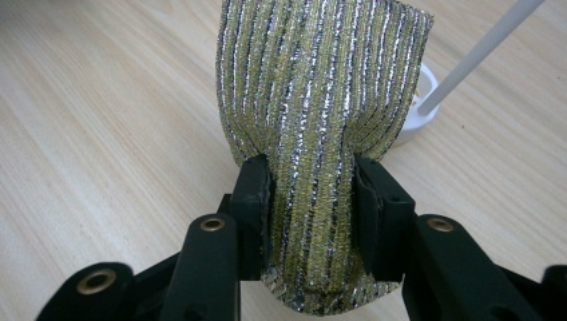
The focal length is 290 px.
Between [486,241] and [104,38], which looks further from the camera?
[104,38]

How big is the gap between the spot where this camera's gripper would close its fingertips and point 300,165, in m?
0.025

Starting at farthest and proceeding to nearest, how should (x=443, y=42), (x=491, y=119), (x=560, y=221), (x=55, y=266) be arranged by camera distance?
(x=443, y=42)
(x=491, y=119)
(x=560, y=221)
(x=55, y=266)

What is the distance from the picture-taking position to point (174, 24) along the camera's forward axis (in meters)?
0.230

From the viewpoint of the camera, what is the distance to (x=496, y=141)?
0.682 feet

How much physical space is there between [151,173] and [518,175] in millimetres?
246

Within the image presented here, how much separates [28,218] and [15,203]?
0.044 feet

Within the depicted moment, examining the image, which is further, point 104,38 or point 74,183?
point 104,38

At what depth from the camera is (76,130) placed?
19.1cm

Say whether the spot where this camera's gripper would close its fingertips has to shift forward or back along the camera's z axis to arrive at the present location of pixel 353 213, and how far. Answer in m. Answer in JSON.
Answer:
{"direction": "back", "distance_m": 0.025}

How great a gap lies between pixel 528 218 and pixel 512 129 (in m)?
0.067

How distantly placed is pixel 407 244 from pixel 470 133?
0.175 m

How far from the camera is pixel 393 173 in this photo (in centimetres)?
19.4

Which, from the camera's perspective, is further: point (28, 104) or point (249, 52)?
point (28, 104)

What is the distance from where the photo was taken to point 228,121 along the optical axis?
111mm

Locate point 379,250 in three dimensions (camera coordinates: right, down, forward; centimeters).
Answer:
(2.5, 2.4, 7.5)

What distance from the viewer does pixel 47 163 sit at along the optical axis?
0.182m

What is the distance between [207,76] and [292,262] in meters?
0.166

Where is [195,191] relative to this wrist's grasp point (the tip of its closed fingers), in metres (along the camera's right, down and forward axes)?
(-0.063, 0.013, 0.068)

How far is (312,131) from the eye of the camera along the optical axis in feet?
0.291

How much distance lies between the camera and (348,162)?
8.9 cm

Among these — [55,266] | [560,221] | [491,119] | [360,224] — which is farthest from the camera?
[491,119]

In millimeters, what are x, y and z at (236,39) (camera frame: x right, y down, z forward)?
(-17, -44, 106)

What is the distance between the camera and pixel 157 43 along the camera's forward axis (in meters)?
0.222

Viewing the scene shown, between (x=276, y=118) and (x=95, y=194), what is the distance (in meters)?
0.145

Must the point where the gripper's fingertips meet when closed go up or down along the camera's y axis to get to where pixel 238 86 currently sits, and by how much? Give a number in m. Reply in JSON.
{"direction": "up", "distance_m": 0.033}

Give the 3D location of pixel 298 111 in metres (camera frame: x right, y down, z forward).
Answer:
(0.005, -0.015, 0.090)
